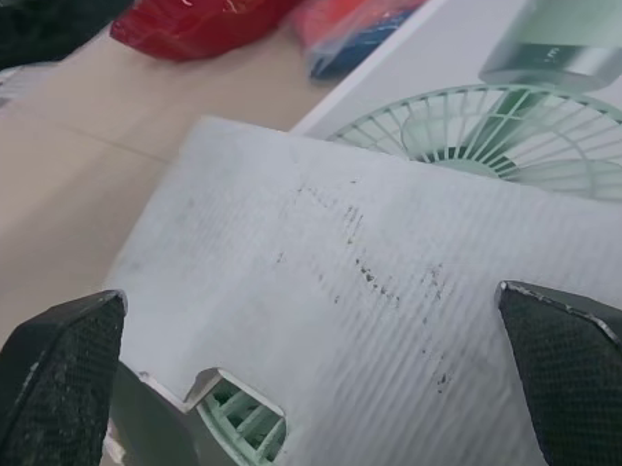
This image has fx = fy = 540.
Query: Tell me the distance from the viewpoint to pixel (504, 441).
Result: 9cm
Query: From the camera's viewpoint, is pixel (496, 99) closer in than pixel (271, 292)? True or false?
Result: false
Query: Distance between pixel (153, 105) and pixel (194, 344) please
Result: 43cm
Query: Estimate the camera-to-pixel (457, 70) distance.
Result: 21cm
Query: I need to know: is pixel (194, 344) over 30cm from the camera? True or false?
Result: false
